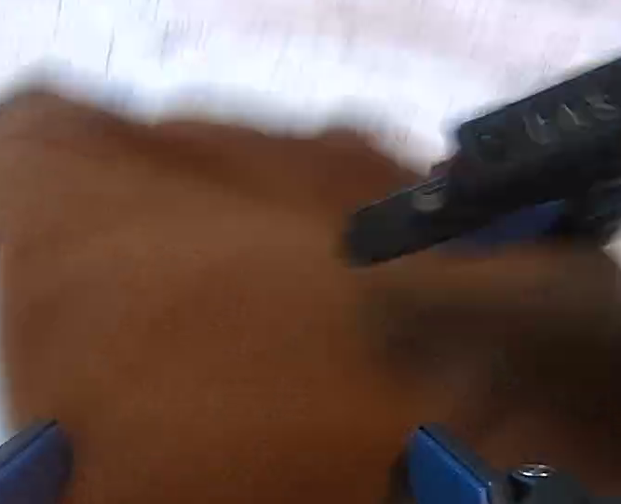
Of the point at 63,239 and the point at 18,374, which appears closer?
the point at 18,374

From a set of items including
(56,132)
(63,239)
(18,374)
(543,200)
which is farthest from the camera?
(56,132)

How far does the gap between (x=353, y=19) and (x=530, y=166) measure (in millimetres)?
372

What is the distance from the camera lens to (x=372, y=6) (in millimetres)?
505

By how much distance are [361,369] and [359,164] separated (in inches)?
4.67

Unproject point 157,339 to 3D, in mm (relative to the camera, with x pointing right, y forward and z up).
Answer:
(-42, 189, -24)

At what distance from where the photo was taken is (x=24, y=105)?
0.291 meters

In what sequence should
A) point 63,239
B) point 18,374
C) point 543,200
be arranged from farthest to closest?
point 63,239 > point 18,374 > point 543,200

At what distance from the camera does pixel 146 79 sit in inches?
14.96

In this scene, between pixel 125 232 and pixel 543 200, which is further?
pixel 125 232

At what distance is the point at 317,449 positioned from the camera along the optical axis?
16.6 centimetres

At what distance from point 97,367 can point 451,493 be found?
0.108 m

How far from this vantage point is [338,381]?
0.183 meters

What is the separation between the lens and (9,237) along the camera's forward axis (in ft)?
0.736

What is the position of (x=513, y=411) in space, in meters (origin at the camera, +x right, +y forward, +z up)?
(0.058, 0.188, -0.045)

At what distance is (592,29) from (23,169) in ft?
1.527

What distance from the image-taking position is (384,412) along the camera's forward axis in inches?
6.98

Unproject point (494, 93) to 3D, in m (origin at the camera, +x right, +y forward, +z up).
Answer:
(0.115, 0.413, 0.098)

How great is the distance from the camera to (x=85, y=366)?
0.181 meters

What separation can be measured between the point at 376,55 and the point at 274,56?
70 millimetres

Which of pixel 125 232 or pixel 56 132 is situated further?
pixel 56 132

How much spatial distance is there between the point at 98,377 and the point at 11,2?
1.325 feet

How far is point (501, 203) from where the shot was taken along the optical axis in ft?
0.506
